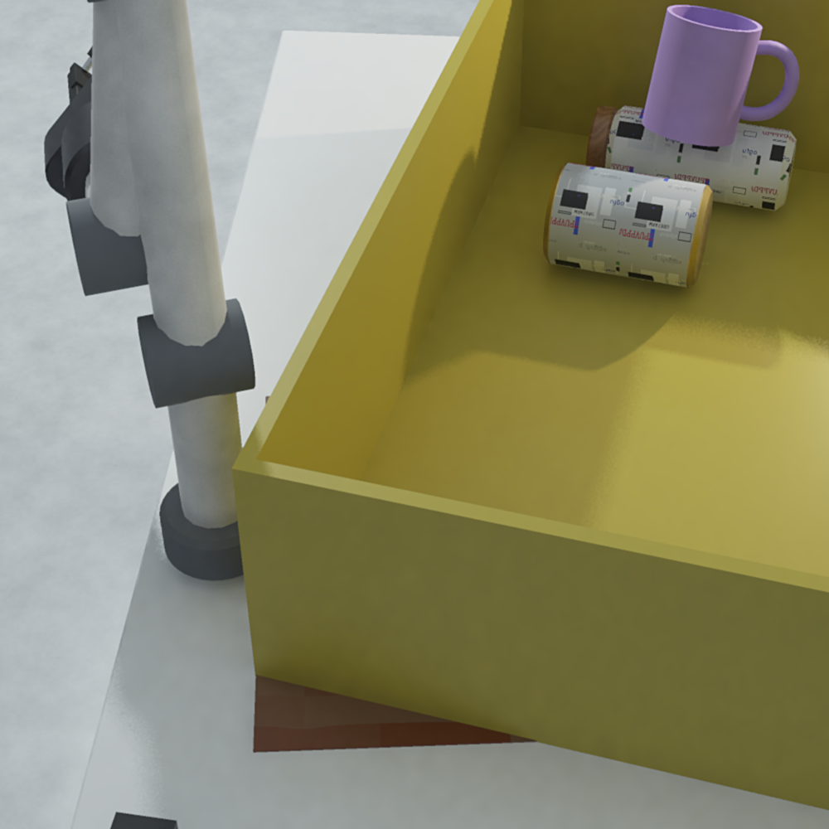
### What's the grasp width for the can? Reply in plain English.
The can is approximately 7 cm in width.

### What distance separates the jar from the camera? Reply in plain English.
The jar is at a depth of 132 cm.

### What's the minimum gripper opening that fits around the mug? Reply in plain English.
The breadth of the mug is about 11 cm.

